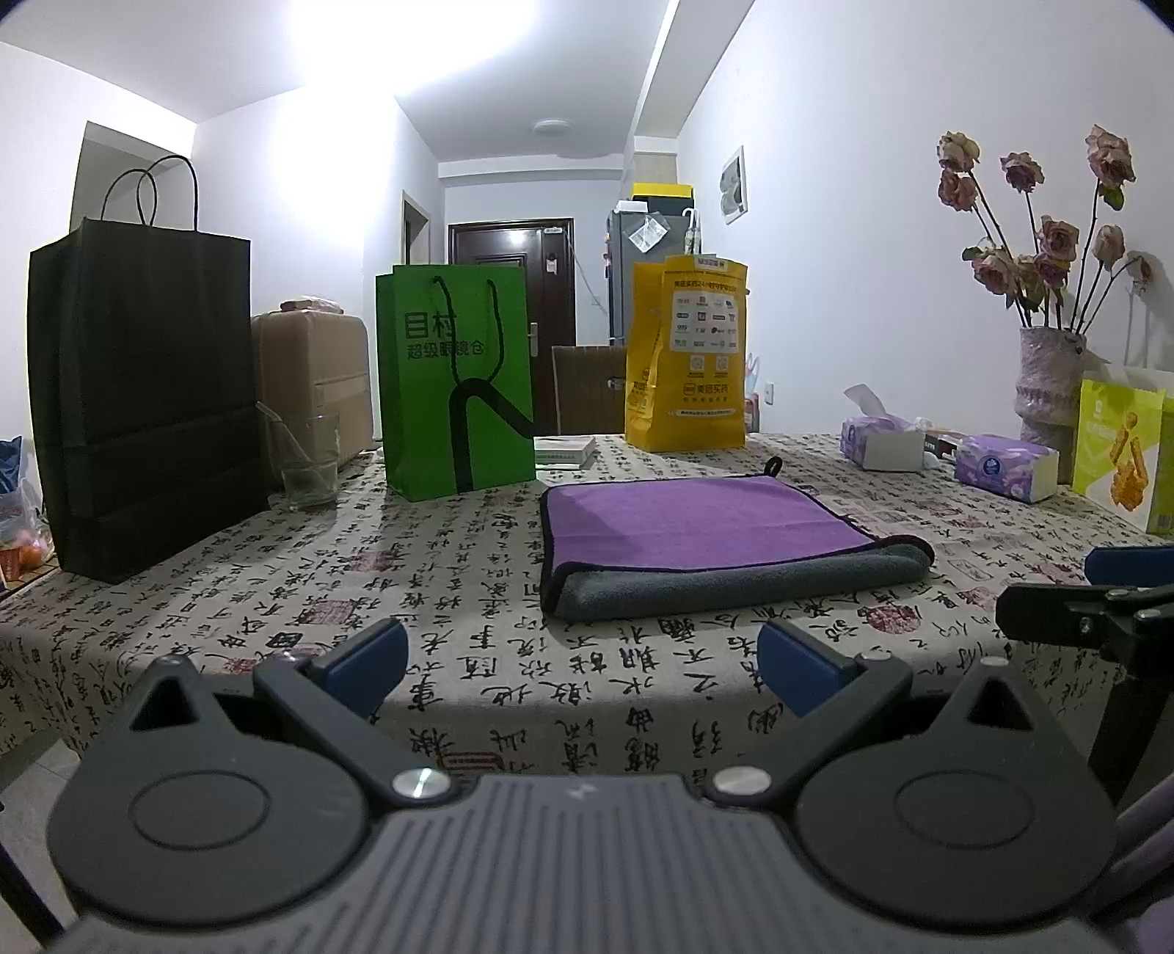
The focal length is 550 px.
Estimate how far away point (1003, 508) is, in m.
0.51
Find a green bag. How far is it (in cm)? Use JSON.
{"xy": [454, 329], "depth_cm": 59.6}
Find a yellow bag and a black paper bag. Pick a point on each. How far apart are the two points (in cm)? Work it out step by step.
Yellow bag: at (687, 336), depth: about 79.5 cm
Black paper bag: at (140, 343), depth: about 36.6 cm
Gap in the image plane: about 57.0 cm
Depth gap = 79.5 - 36.6 = 42.9 cm
Straight-line distance = sqrt(gap in the image plane^2 + depth gap^2) = sqrt(57.0^2 + 42.9^2) = 71.3 cm
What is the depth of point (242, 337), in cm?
51.3
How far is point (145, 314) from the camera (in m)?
0.37
